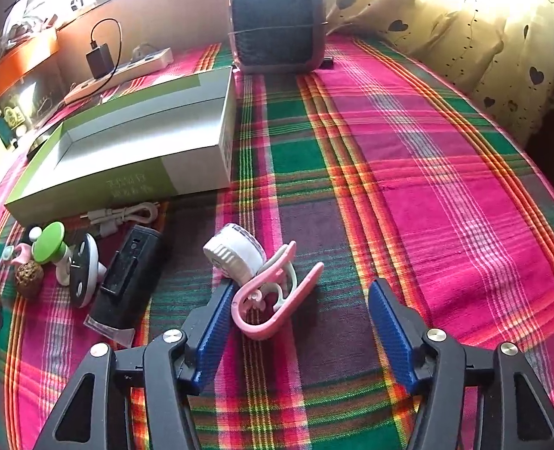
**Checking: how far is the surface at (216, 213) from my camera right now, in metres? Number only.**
0.163

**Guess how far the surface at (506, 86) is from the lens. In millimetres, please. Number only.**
419

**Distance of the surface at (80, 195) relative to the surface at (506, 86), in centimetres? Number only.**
85.2

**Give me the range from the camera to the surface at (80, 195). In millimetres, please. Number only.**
160

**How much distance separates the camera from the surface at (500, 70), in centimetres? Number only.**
38.2

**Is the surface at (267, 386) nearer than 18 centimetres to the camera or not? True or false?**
true

